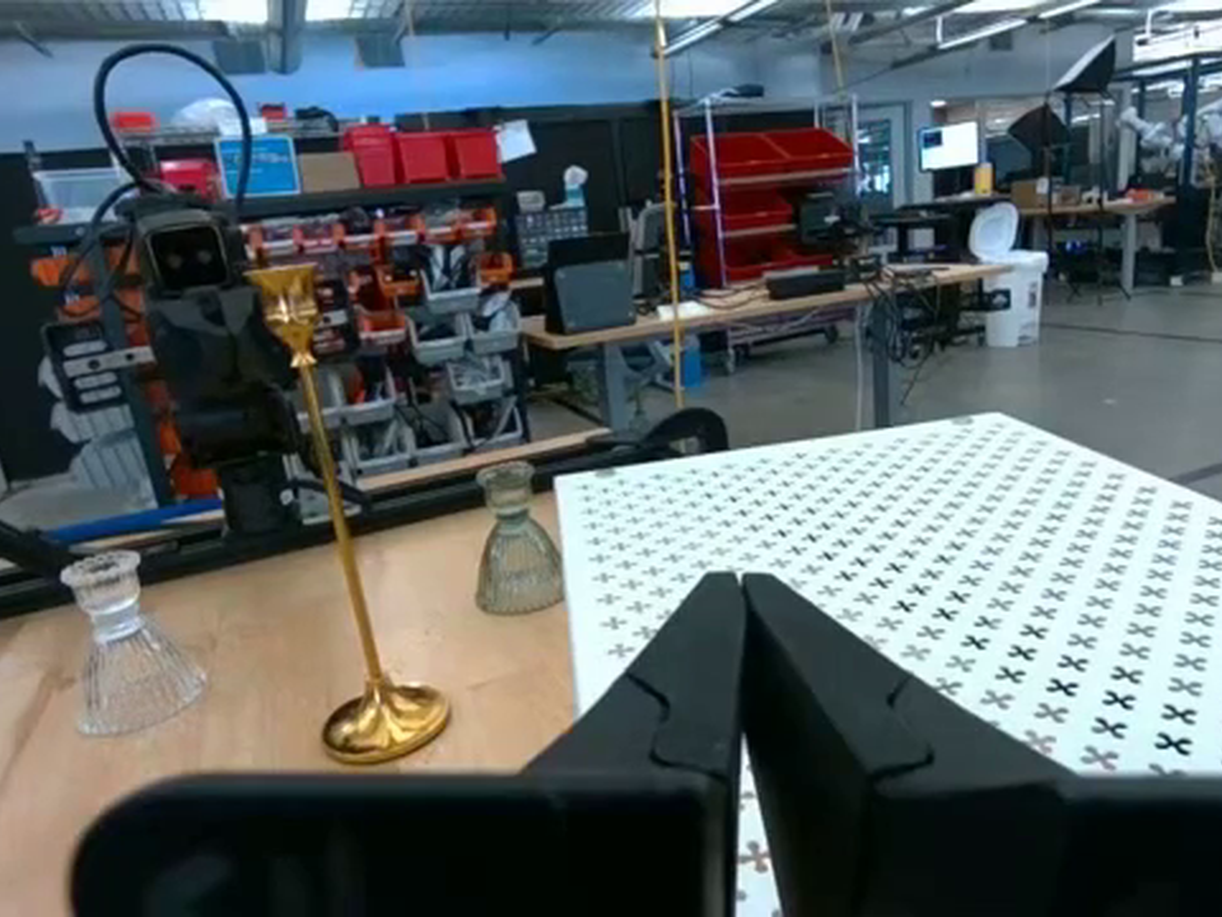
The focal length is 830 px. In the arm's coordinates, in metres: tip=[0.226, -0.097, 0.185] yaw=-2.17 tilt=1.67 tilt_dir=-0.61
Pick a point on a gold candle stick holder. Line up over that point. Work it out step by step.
Gold candle stick holder: pixel (385, 724)
Spot straight below the gripper: below the picture
Offset right in the picture: about -0.174 m
Offset up in the picture: about 0.285 m
Picture right, in the arm's axes = (cos(yaw), sin(yaw)) = (cos(-2.17), sin(-2.17)) = (-0.564, -0.826)
Picture up, in the arm's axes = (-sin(yaw), cos(yaw)) = (0.826, -0.564)
Move = offset right * picture right + offset up * picture up = -0.174 * (-0.564, -0.826) + 0.285 * (0.826, -0.564) = (0.334, -0.017) m
Goal = tip + move = (0.226, -0.097) + (0.334, -0.017) = (0.560, -0.114) m
Length of the move = sqrt(0.334^2 + (-0.017)^2) = 0.334 m
Already lined up (within 0.02 m)? 0.334 >= 0.02, so no
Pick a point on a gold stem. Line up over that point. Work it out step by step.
Gold stem: pixel (362, 620)
Spot straight below the gripper: below the picture
Offset right in the picture: about -0.178 m
Offset up in the picture: about 0.294 m
Picture right, in the arm's axes = (cos(yaw), sin(yaw)) = (cos(-2.17), sin(-2.17)) = (-0.564, -0.826)
Picture up, in the arm's axes = (-sin(yaw), cos(yaw)) = (0.826, -0.564)
Move = offset right * picture right + offset up * picture up = -0.178 * (-0.564, -0.826) + 0.294 * (0.826, -0.564) = (0.343, -0.019) m
Goal = tip + move = (0.226, -0.097) + (0.343, -0.019) = (0.569, -0.116) m
Length of the move = sqrt(0.343^2 + (-0.019)^2) = 0.344 m
Already lined up (within 0.02 m)? 0.344 >= 0.02, so no
